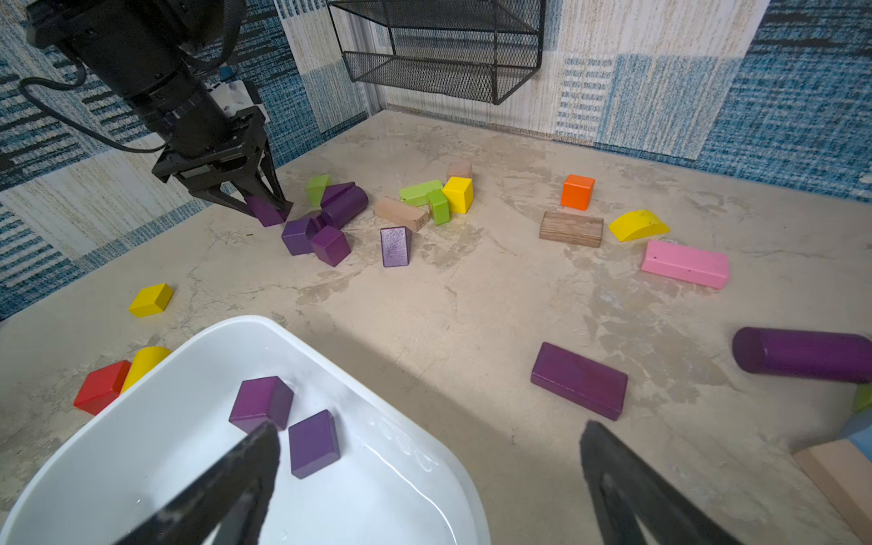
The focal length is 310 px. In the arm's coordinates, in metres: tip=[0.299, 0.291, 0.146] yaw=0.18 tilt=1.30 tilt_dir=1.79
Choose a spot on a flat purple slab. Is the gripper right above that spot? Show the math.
Flat purple slab: at (580, 379)
Where the gripper would land: (454, 507)
Gap right in the picture ≈ 0.090 m
Gap up in the picture ≈ 0.077 m
Picture right, in the arm's axes = (cos(yaw), sin(yaw)) = (cos(0.18), sin(0.18)) = (0.984, 0.179)
Picture up, in the arm's axes = (-sin(yaw), cos(yaw)) = (-0.179, 0.984)
Move = gap right * picture right + gap up * picture up = 0.090 * (0.984, 0.179) + 0.077 * (-0.179, 0.984) = (0.075, 0.092) m
Target = tip + move = (0.299, 0.291) + (0.075, 0.092) = (0.374, 0.383) m
Length of the move = sqrt(0.075^2 + 0.092^2) = 0.119 m
Lined up (within 0.02 m)? 0.119 >= 0.02, so no
